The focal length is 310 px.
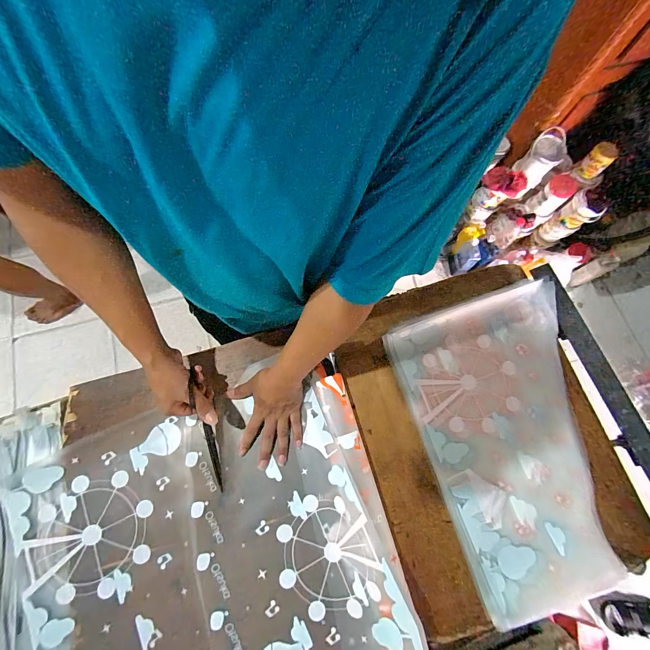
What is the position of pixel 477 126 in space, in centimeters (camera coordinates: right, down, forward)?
(10.0, -13.0, 20.2)

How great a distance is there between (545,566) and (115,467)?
0.746 m

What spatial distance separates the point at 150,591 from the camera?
497 mm

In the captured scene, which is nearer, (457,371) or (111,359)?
(457,371)

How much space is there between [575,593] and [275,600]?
1.558 feet

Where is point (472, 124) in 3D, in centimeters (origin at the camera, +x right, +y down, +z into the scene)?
(9.5, -12.9, 19.8)

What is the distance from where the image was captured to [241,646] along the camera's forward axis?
483 mm

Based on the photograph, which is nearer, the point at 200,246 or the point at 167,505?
the point at 200,246

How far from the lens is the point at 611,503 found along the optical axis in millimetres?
553

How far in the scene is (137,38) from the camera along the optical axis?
0.160m

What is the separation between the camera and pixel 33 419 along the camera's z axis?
0.559m

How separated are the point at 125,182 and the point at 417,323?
0.512 m

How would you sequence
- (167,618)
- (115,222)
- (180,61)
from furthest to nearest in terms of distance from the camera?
(167,618)
(115,222)
(180,61)

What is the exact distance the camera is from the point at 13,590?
0.481 metres

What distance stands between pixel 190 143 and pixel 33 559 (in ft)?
2.255

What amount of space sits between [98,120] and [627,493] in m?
0.896

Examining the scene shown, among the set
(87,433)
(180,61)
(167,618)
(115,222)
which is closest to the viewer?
(180,61)

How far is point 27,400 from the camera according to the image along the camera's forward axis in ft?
4.333

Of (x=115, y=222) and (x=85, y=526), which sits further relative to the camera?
(x=85, y=526)

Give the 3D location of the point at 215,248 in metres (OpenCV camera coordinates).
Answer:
(-0.110, -0.077, 0.310)

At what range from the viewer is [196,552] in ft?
1.679

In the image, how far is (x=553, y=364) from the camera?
0.596 m

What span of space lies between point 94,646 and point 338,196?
736 mm
